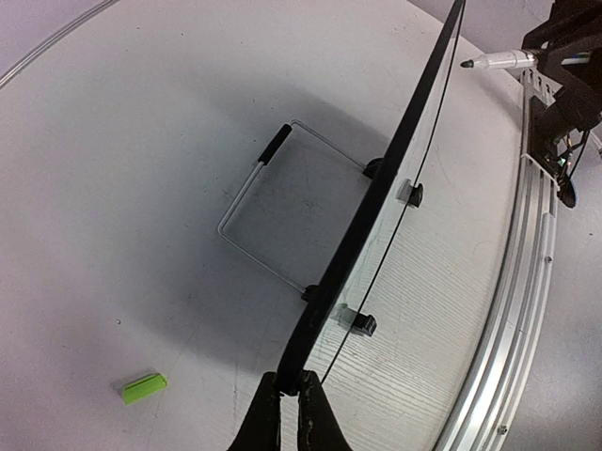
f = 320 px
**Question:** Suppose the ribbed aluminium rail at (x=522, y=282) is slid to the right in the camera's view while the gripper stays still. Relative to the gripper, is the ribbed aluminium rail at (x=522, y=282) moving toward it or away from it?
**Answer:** away from it

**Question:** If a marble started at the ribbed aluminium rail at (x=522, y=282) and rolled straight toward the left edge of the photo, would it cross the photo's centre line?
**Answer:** yes

